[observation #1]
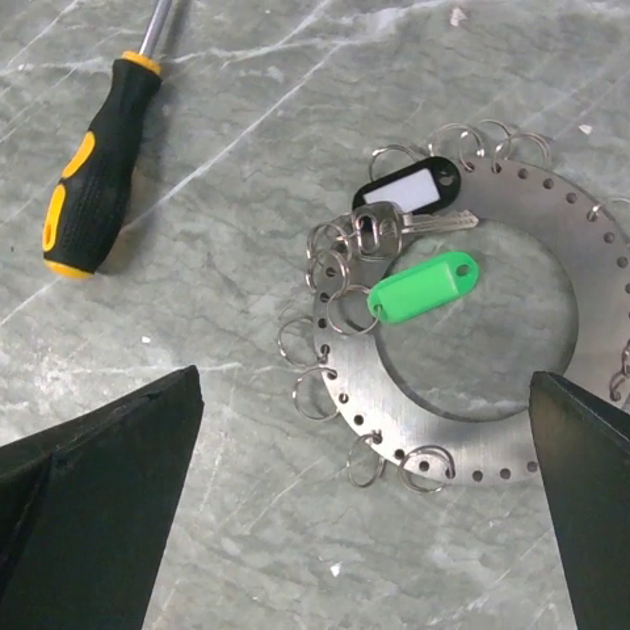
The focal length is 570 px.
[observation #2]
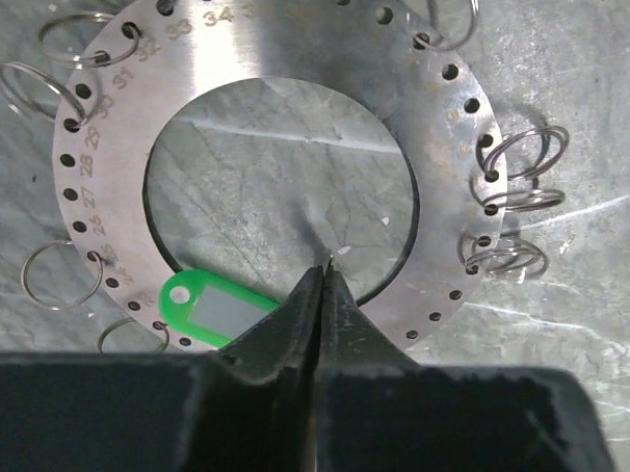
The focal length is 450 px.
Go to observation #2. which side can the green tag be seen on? Left.
